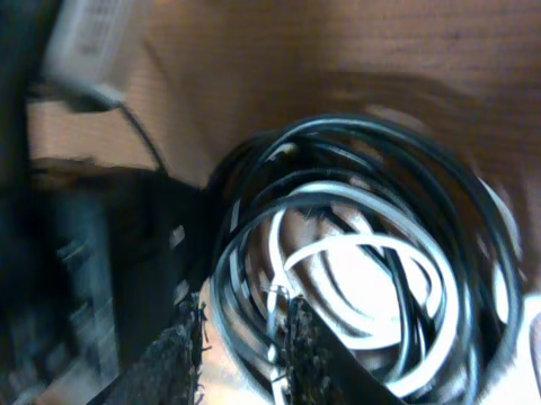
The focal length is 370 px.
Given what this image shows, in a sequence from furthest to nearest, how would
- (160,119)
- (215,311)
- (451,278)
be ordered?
1. (160,119)
2. (215,311)
3. (451,278)

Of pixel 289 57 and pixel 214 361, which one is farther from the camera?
pixel 214 361

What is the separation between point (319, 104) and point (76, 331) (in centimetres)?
12.2

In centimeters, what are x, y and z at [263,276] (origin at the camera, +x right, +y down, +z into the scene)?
(-0.4, 3.6, 18.1)

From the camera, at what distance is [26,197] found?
8.8cm

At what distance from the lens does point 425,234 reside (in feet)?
0.432

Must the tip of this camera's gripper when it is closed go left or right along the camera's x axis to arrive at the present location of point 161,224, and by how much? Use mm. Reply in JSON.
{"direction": "left", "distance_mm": 23}

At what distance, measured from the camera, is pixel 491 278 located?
0.132 metres

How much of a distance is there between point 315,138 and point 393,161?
3.1 centimetres

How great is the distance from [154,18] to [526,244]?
19.9cm

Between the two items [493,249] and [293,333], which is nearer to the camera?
[293,333]

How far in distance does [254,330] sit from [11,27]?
0.487 feet

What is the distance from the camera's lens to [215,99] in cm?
18.2

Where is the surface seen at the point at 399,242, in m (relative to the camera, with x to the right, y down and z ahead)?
(0.047, 0.015, 0.139)

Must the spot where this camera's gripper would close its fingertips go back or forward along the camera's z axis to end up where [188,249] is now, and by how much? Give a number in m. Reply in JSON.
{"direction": "forward", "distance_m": 0.033}

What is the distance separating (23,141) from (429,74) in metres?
0.130

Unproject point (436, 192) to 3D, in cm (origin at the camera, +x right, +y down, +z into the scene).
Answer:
(5.8, -0.3, 13.3)

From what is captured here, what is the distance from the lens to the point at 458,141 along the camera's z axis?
0.132 m

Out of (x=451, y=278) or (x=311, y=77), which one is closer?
(x=451, y=278)

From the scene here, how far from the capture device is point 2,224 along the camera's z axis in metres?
0.083

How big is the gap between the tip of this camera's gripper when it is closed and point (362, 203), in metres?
0.072

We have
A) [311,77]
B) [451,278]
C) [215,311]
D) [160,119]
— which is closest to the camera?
[451,278]

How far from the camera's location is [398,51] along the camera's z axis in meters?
0.137

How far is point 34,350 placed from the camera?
0.282 ft

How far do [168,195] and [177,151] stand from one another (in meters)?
0.096

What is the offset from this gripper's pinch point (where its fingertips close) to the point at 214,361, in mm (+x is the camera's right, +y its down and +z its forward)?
(-23, 57, 113)

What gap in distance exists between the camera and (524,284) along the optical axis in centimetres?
12.8
